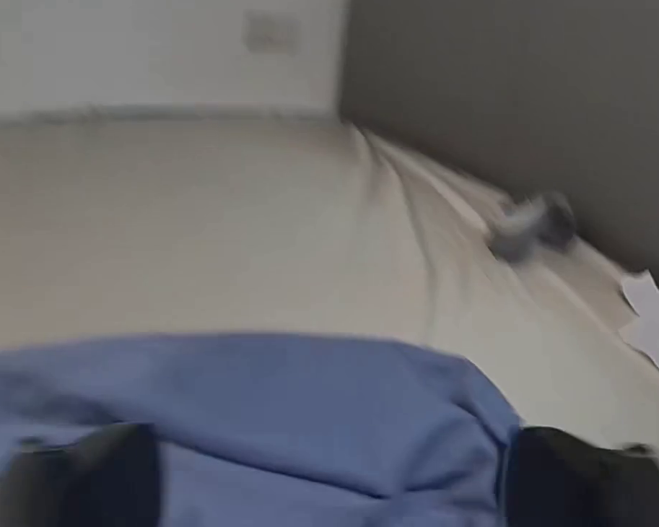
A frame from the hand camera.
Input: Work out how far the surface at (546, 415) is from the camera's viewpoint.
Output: 13.0 inches
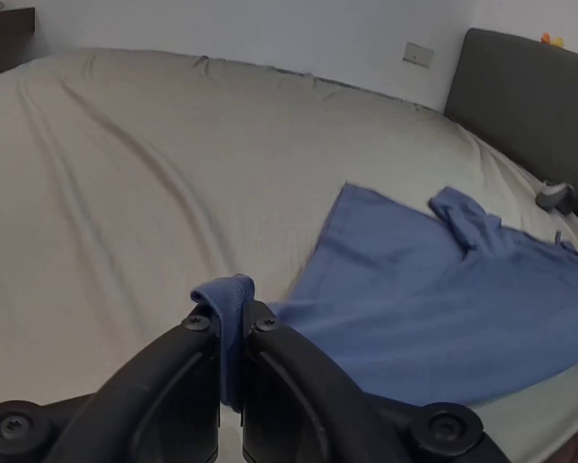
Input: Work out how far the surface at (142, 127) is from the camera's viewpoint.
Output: 19.9 inches
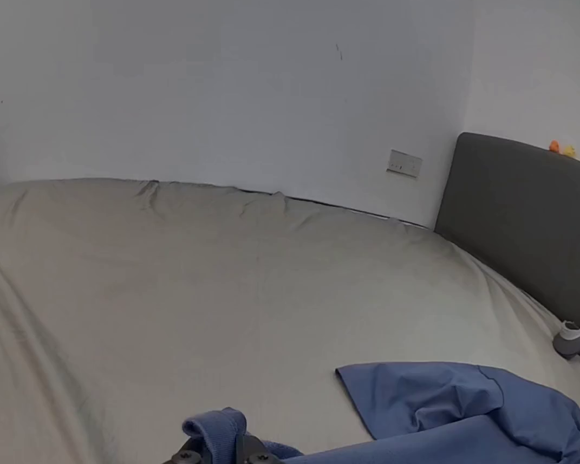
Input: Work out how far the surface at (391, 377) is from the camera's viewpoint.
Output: 13.4 inches
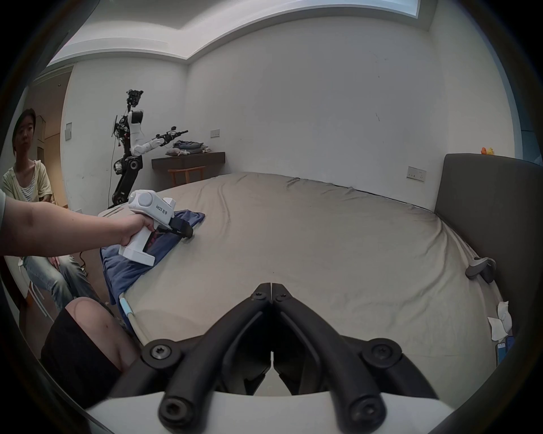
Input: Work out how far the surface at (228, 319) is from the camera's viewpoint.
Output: 2.7 inches
